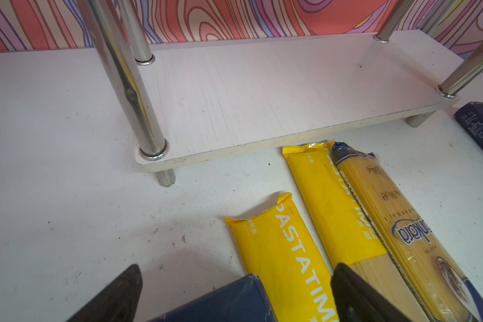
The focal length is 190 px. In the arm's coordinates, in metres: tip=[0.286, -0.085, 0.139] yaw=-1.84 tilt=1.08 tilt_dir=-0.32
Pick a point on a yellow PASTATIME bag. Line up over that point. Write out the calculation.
Yellow PASTATIME bag: at (352, 244)
Going straight down, the gripper lands at: (226, 288)
Error right in the picture: about 0.140 m
Error up in the picture: about 0.043 m
Picture right, in the arm's axes = (cos(yaw), sin(yaw)) = (cos(-1.84), sin(-1.84)) = (-0.266, -0.964)
Picture up, in the arm's axes = (-sin(yaw), cos(yaw)) = (0.964, -0.266)
Move = error right * picture right + error up * picture up = 0.140 * (-0.266, -0.964) + 0.043 * (0.964, -0.266) = (0.004, -0.146) m
Goal = tip + move = (0.286, -0.085) + (0.004, -0.146) = (0.290, -0.231) m
Distance to move = sqrt(0.004^2 + (-0.146)^2) = 0.146 m
Lined up to begin with (within 0.02 m)? 0.146 >= 0.02, so no
